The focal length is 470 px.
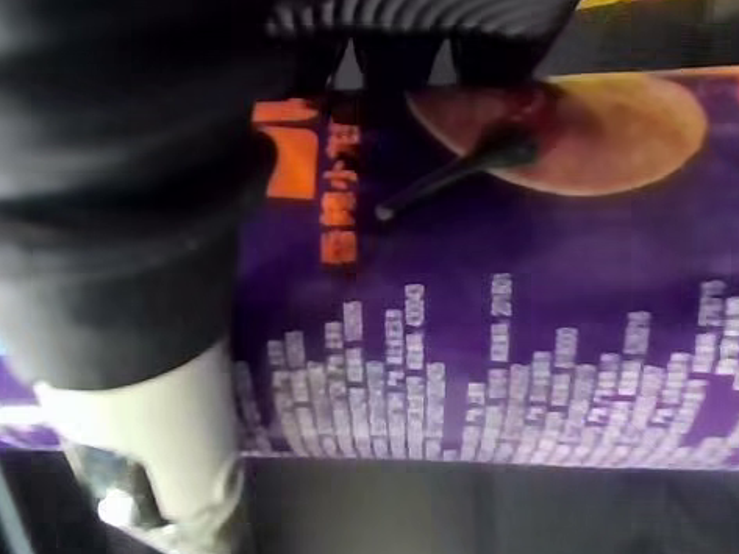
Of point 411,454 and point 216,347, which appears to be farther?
point 411,454

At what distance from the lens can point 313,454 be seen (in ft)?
0.294

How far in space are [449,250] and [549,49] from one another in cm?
4.9

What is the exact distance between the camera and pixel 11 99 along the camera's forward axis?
37mm

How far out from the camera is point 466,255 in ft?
0.245

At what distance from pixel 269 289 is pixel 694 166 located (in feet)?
0.225

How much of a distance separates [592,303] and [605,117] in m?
0.031

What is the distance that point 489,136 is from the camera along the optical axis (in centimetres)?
8.0

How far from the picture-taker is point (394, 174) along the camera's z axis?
0.254 feet

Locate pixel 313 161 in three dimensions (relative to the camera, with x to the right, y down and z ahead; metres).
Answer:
(-0.010, -0.019, 0.078)

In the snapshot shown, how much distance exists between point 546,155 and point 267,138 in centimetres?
4.4

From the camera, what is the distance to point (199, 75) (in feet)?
0.150

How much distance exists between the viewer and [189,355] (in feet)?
0.205

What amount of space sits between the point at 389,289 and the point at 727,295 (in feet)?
0.159

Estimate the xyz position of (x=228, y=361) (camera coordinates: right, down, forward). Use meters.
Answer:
(-0.022, 0.013, 0.073)

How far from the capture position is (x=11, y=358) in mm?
57

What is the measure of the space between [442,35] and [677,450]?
83 mm

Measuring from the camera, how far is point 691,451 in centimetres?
8.7

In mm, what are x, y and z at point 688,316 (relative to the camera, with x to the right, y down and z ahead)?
(46, 6, 75)
